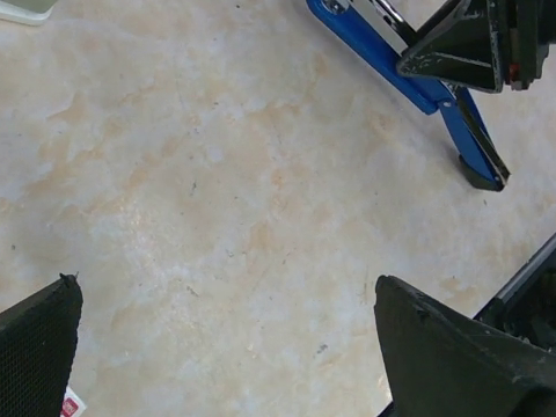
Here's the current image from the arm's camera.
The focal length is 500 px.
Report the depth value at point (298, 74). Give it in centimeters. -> 41.2 cm
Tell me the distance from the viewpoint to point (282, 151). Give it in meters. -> 0.390 m
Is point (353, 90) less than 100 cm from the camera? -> Yes
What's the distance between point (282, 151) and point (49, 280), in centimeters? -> 19.6 cm
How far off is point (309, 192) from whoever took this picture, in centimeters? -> 40.0 cm
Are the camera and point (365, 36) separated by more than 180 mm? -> Yes
